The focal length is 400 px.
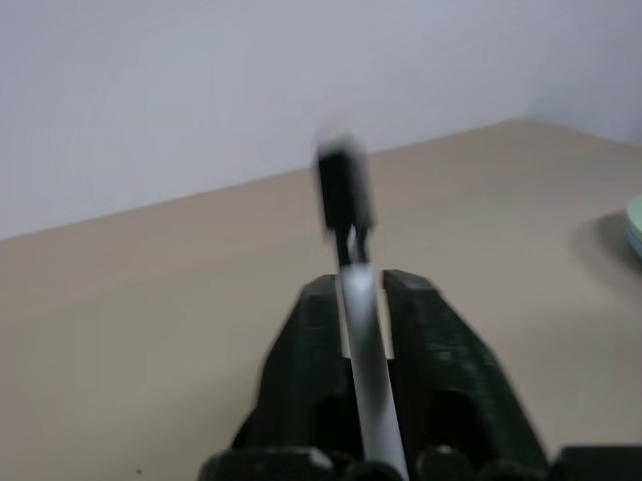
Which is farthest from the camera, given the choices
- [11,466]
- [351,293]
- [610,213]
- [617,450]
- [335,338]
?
[610,213]

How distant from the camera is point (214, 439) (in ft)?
0.749

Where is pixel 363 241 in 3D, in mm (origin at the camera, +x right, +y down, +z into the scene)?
(11, 0, 99)

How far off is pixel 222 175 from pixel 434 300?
0.506 m

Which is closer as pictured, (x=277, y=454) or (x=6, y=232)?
(x=277, y=454)

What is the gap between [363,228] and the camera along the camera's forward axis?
0.099 metres

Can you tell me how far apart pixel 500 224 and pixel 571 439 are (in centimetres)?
22.6

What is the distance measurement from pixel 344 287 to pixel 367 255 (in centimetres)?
1.0

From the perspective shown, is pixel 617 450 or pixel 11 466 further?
pixel 11 466

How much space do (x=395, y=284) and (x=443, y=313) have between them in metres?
0.017

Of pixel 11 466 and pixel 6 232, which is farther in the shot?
pixel 6 232

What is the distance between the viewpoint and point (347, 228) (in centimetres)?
9.8

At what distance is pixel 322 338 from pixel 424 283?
0.104ft

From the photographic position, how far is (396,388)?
7.9 centimetres

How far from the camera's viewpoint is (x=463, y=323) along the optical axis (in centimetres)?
7.6

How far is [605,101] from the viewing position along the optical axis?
0.847m

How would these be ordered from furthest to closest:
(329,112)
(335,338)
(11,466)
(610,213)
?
(329,112) > (610,213) > (11,466) > (335,338)

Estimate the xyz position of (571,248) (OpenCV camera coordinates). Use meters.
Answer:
(0.230, 0.005, 0.360)

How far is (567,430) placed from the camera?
22.3 cm

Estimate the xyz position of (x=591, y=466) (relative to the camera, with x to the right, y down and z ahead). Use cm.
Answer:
(3.4, 2.8, 4.9)

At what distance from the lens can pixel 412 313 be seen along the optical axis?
0.077m

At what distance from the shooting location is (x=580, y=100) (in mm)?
826

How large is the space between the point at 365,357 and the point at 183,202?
436 mm
